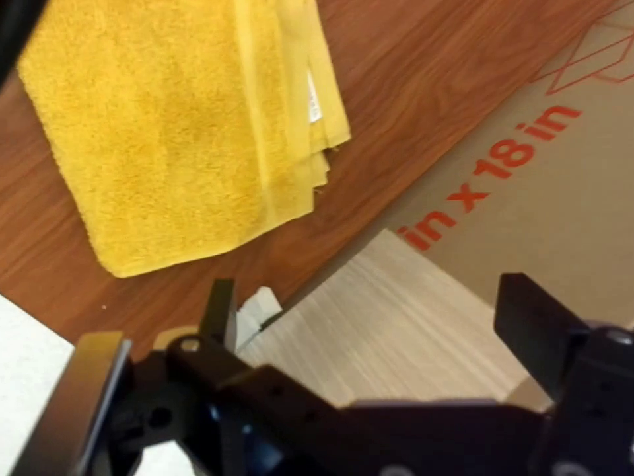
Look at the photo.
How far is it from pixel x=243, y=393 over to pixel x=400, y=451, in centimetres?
Pixel x=243, y=393 and pixel x=400, y=451 sit about 2.9 centimetres from each other.
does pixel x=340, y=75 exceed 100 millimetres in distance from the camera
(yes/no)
Yes.
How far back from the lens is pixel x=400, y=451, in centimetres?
In this image, the depth of pixel x=400, y=451 is roughly 7.5 centimetres.
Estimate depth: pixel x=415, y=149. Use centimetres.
Along the camera's viewing axis, pixel x=415, y=149 is 35.3 centimetres out.
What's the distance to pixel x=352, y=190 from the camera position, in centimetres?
In this image, the depth of pixel x=352, y=190 is roughly 34.6 centimetres.
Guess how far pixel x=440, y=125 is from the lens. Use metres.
The range from the camera to pixel x=440, y=125 is 0.353 metres.
